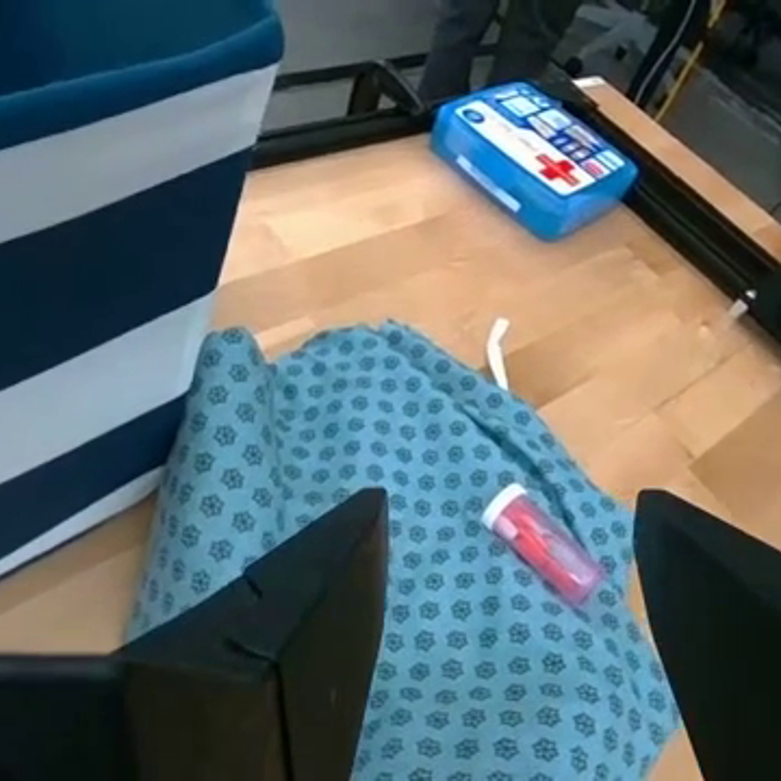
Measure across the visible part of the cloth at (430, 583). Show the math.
True size ≈ 26.5 cm
Endpoints: (182, 427), (669, 733)
Size in the image = √((669 − 182)² + (733 − 427)²) = 575 px
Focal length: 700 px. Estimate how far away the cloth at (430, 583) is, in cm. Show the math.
Depth = focal length × true size / size in the image = 700 × 26.5 / 575 = 32.3 cm
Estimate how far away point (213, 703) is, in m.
0.04
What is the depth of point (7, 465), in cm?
24.8
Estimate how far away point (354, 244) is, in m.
0.54
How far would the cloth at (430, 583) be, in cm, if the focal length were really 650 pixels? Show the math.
Depth = focal length × true size / size in the image = 650 × 26.5 / 575 = 30.0 cm
